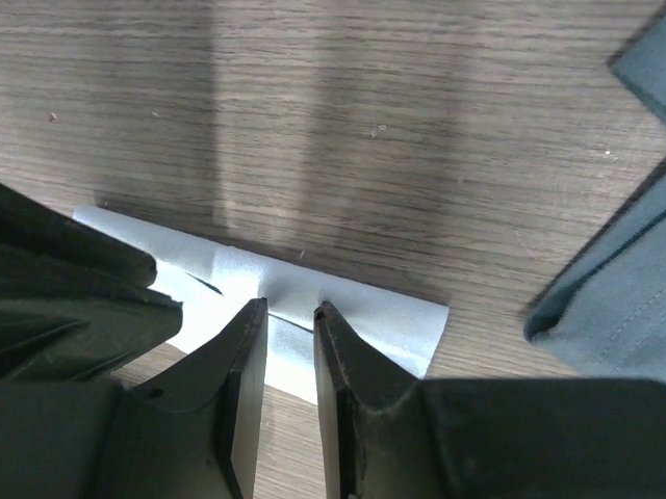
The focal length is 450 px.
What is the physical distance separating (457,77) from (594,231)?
5.3cm

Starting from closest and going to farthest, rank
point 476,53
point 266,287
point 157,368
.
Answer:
1. point 476,53
2. point 266,287
3. point 157,368

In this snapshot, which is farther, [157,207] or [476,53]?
[157,207]

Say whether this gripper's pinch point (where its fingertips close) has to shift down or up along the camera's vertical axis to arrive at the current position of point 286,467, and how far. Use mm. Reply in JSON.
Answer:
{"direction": "down", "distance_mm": 81}

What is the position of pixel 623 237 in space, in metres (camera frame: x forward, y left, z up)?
(0.117, -0.072, 0.003)

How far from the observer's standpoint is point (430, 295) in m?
0.143

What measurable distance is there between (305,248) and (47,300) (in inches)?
3.06

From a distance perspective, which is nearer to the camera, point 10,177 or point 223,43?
point 223,43

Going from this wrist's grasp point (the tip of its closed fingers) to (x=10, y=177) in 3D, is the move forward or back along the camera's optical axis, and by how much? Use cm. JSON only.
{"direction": "forward", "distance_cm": 2.6}

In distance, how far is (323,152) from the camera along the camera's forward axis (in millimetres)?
132

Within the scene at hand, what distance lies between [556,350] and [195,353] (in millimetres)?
95

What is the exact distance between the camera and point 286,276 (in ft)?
0.497

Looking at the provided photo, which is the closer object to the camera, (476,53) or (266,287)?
(476,53)

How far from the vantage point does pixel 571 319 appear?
123 mm

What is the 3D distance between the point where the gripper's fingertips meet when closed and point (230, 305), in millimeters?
26

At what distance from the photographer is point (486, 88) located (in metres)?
0.113

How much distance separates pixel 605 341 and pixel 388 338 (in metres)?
0.059

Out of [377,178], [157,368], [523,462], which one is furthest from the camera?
[157,368]

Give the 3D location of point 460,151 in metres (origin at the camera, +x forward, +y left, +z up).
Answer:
(0.121, -0.033, 0.026)

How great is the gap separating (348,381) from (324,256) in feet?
0.230

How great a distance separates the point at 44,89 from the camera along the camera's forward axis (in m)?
0.150

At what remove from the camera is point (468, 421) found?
0.033 meters

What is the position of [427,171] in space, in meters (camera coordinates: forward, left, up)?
(0.126, -0.025, 0.021)

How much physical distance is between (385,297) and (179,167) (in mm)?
81

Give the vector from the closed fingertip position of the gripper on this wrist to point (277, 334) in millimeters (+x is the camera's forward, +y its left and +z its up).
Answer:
(16, 5, -11)

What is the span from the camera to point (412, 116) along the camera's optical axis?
0.120 m

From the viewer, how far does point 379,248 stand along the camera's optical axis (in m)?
0.141
